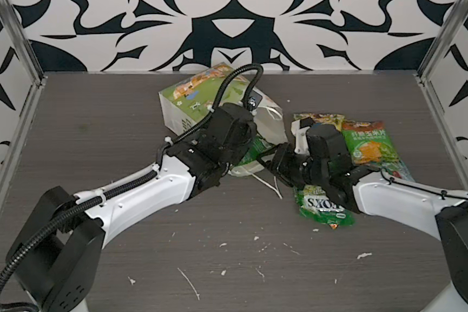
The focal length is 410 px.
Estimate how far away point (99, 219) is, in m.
0.480
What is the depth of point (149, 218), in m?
0.573
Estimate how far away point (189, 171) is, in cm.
60.6
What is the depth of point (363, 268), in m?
0.873
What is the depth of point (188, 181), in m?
0.597
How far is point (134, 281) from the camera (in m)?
0.853
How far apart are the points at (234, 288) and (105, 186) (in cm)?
44.9
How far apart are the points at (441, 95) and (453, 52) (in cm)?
13.5
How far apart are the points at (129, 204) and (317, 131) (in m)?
0.379
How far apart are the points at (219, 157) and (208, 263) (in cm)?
33.2
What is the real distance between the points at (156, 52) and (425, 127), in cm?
79.9
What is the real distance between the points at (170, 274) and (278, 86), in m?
0.651
